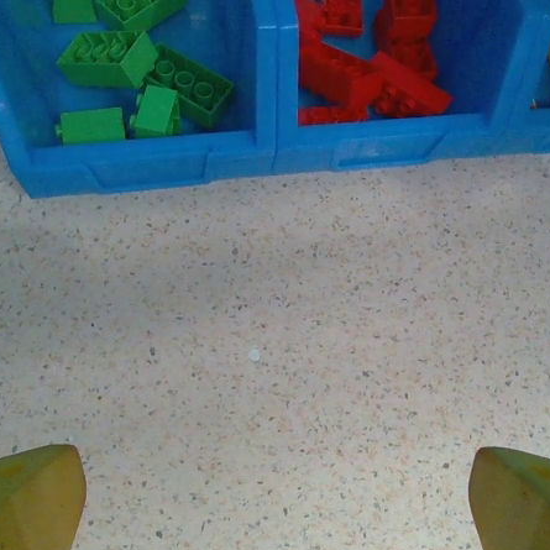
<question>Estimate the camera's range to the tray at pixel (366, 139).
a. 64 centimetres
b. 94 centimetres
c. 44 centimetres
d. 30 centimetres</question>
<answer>d</answer>
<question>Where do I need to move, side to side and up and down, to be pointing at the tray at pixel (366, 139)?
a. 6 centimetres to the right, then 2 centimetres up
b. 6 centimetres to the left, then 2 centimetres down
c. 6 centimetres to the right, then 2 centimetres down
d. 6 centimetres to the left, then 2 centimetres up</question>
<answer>a</answer>
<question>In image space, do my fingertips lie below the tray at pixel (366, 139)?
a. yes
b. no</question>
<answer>a</answer>
